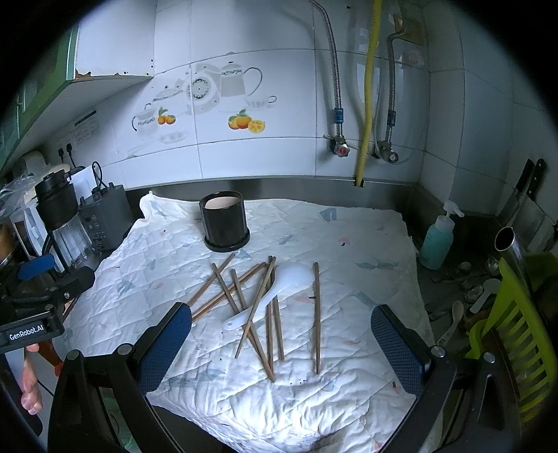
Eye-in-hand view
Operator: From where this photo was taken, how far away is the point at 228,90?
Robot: 17.5 inches or so.
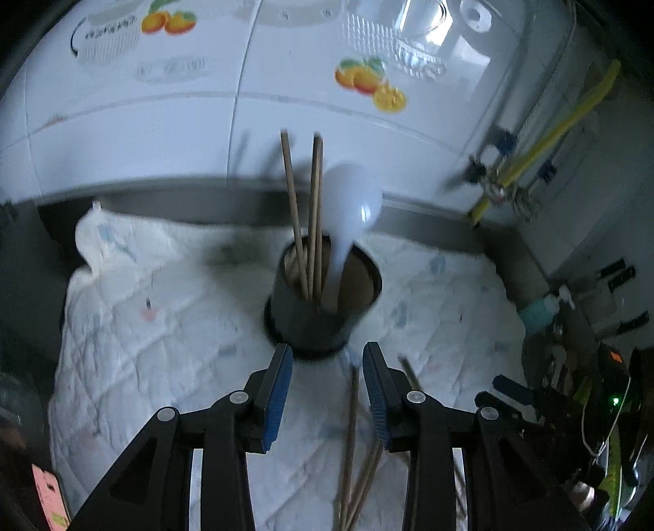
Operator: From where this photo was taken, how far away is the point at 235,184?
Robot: 10.9 inches or so.
